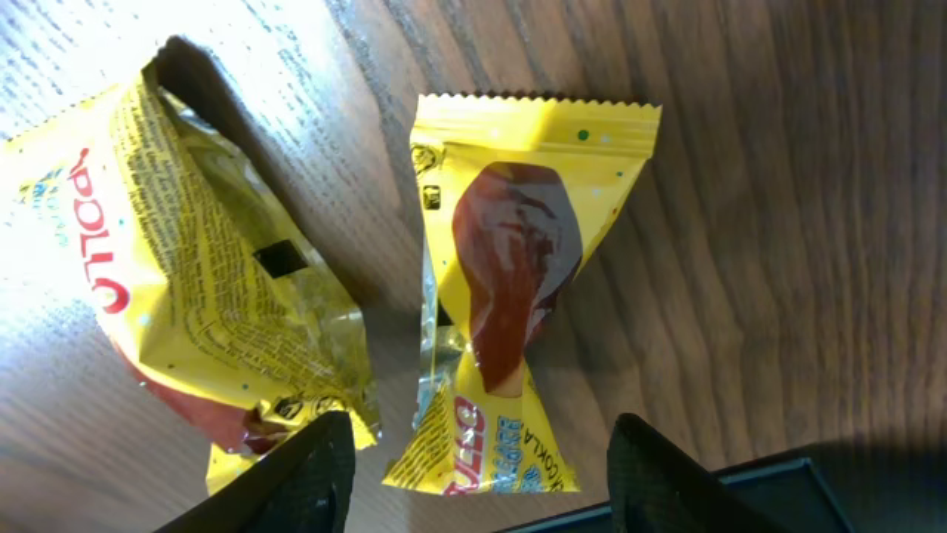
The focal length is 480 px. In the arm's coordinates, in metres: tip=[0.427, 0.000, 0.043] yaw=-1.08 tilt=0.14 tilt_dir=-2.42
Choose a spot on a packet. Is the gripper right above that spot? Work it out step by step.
Packet: at (527, 163)
Spot straight below the gripper: (470, 363)
Gap right in the image ≈ 0.012 m
Gap up in the image ≈ 0.044 m
Image right, in the arm's axes = (cos(yaw), sin(yaw)) = (cos(-1.08), sin(-1.08)) = (0.471, -0.882)
Image up, in the arm's axes = (-sin(yaw), cos(yaw)) = (0.882, 0.471)
Move = gap right × image right + gap up × image up = 0.012 × (0.471, -0.882) + 0.044 × (0.882, 0.471) = (0.044, 0.010) m
Target = tip + move = (0.427, 0.000) + (0.044, 0.010) = (0.471, 0.010) m
Distance to move = √(0.044² + 0.010²) = 0.045 m
Lined up (within 0.02 m)? 0.045 ≥ 0.02, so no
